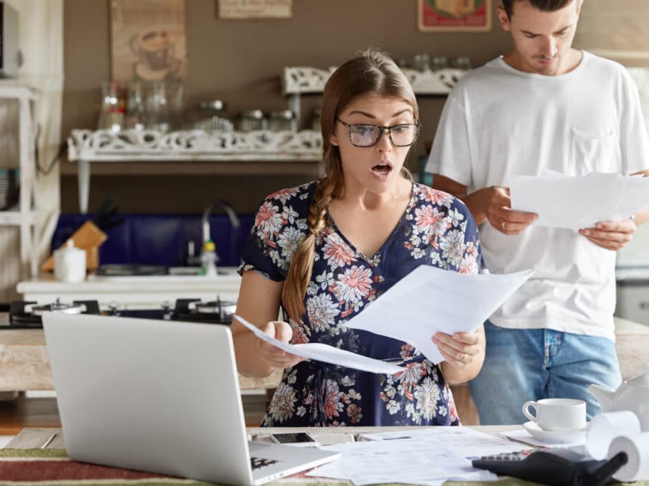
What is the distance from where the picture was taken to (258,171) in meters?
4.24

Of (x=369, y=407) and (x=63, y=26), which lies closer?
(x=369, y=407)

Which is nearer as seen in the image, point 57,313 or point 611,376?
point 57,313

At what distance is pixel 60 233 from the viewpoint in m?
4.36

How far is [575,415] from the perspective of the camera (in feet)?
4.65

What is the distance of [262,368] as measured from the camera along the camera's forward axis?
1683 mm

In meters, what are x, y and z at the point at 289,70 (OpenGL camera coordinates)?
(-0.17, 0.86, -4.28)

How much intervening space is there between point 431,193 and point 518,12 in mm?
490

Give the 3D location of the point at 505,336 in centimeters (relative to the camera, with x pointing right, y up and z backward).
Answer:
(43, -22, -204)

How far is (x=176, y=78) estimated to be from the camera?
4.50m

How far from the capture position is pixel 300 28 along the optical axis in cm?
452

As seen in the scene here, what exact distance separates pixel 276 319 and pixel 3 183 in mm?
2733

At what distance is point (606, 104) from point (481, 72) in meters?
0.31

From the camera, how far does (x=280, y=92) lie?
178 inches

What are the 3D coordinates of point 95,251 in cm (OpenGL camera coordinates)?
(-114, -4, -427)

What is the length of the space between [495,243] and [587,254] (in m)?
0.22

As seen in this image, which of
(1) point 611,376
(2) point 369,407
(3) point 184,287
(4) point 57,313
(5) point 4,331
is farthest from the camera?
(3) point 184,287

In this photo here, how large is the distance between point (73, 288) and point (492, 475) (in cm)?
300

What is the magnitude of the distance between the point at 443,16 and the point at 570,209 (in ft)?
9.59

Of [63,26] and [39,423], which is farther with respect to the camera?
[63,26]

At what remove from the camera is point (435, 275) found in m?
1.28

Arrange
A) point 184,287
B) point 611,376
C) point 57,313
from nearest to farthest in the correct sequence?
1. point 57,313
2. point 611,376
3. point 184,287

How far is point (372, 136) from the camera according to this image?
1677 mm
